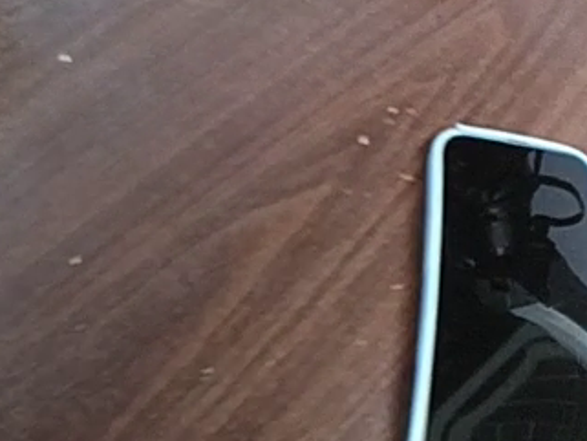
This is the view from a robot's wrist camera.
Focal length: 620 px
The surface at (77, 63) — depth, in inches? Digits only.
11.2
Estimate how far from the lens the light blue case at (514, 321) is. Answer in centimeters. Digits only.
21.5
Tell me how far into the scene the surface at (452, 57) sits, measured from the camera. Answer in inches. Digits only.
11.3
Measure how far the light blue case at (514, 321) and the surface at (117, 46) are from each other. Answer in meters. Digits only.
0.219
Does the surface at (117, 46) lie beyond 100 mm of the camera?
yes
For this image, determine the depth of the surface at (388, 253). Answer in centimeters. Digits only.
23.9
